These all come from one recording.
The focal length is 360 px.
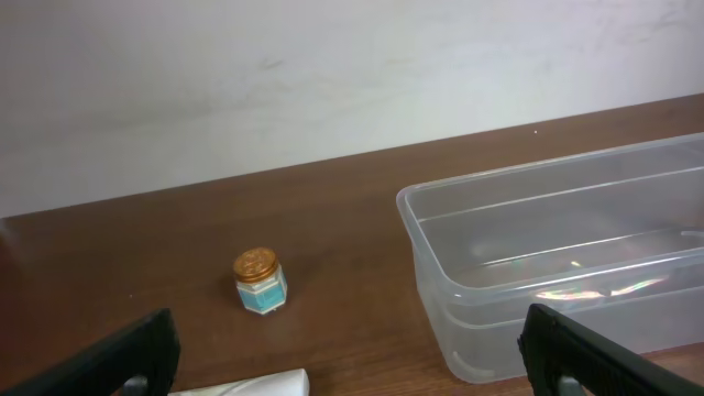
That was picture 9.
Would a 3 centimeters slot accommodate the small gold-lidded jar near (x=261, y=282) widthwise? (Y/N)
N.
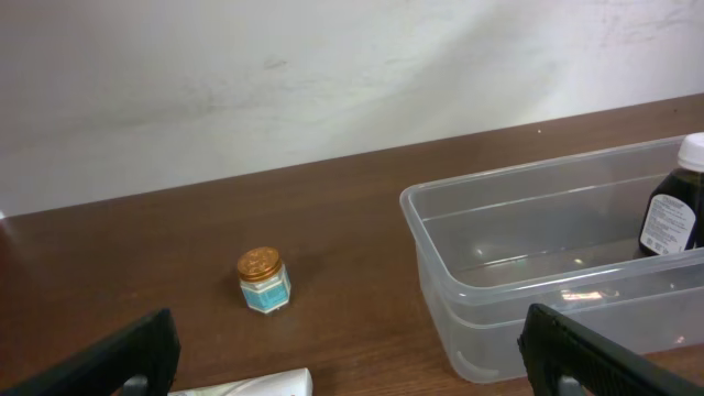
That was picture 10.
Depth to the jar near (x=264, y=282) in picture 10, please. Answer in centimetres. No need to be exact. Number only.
31
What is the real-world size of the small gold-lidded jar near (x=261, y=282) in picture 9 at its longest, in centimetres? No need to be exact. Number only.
6
